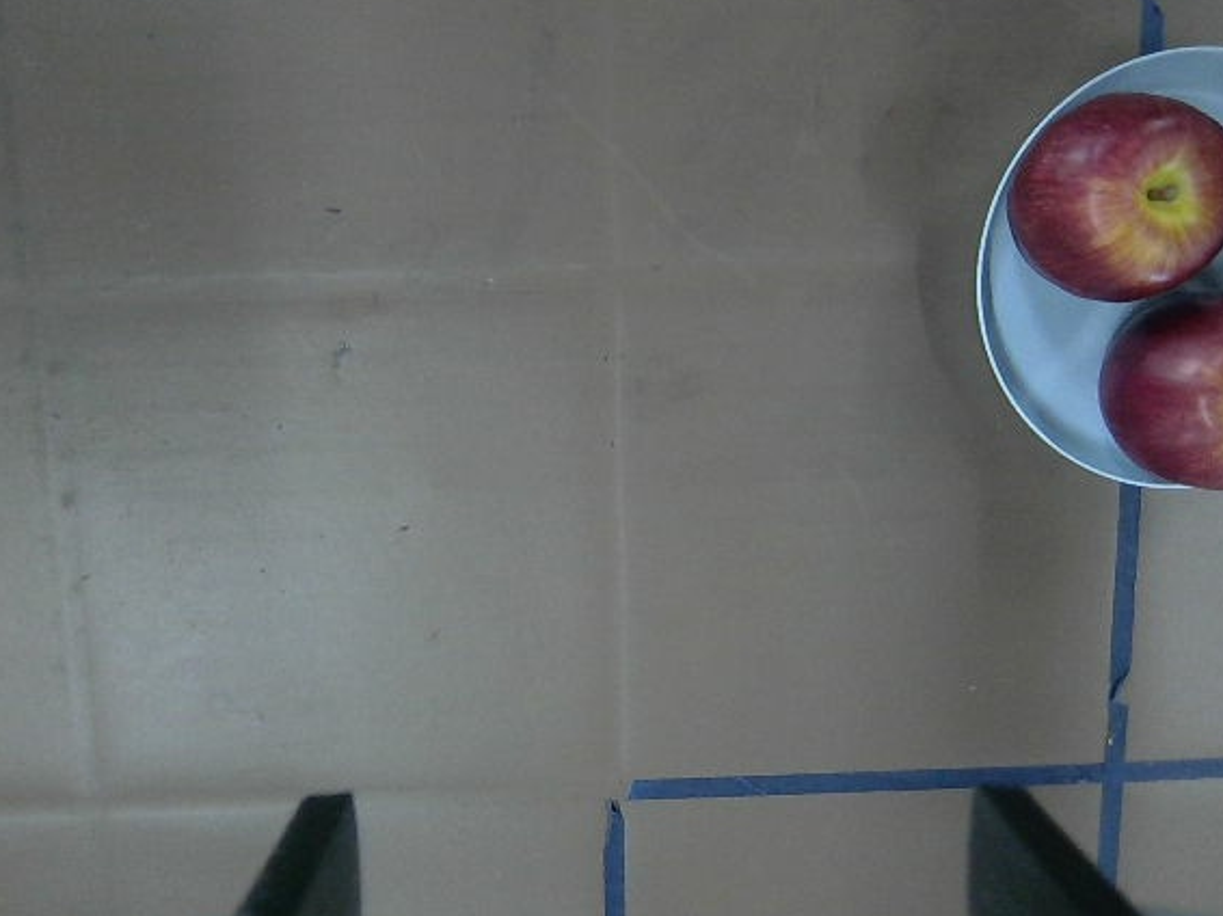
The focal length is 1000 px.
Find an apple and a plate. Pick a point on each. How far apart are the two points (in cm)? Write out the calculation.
Apple: pixel (1124, 191), depth ≈ 36.9 cm
Plate: pixel (1046, 338), depth ≈ 44.3 cm
Gap across the image ≈ 4.6 cm
Depth gap = 44.3 − 36.9 = 7.4 cm
Straight-line distance = √(gap across the image² + depth gap²) = √(4.6² + 7.4²) = 8.7 cm
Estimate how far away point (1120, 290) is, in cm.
38.6
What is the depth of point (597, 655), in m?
0.467
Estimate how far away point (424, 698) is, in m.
0.468
